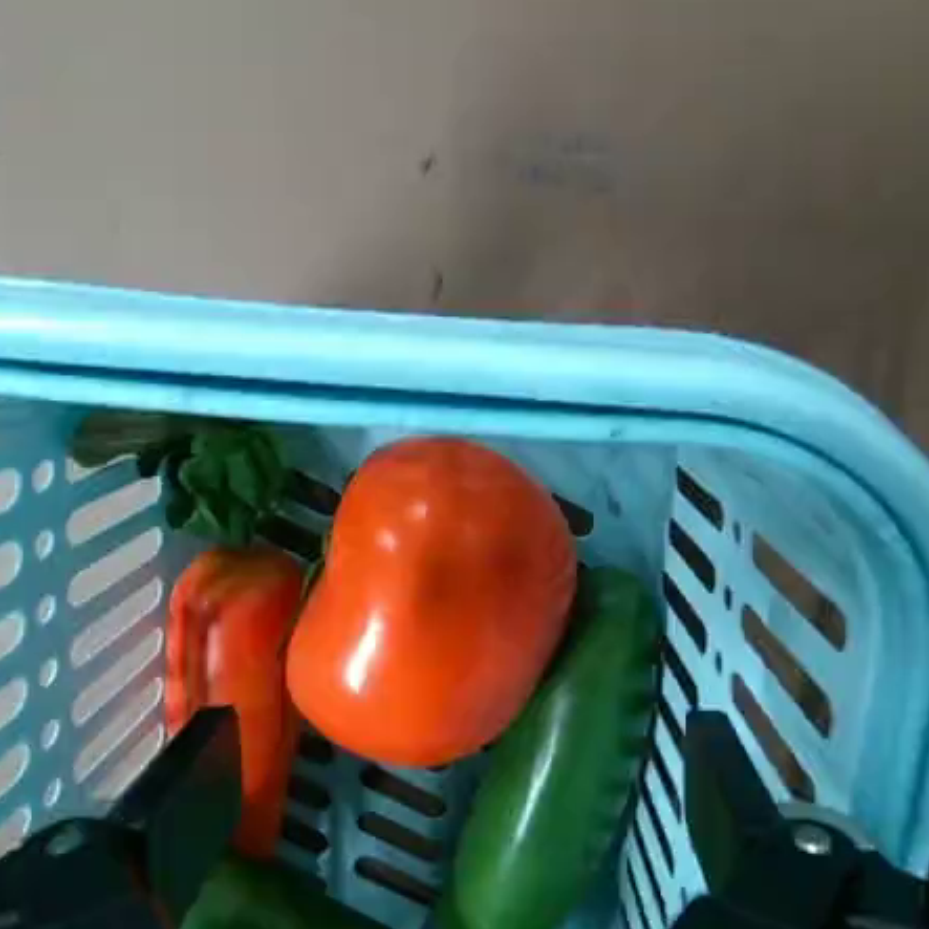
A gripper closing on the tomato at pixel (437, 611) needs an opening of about 64 mm.
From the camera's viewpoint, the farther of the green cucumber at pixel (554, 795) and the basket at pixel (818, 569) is the green cucumber.
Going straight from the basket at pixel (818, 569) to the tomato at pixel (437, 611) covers 90 mm.
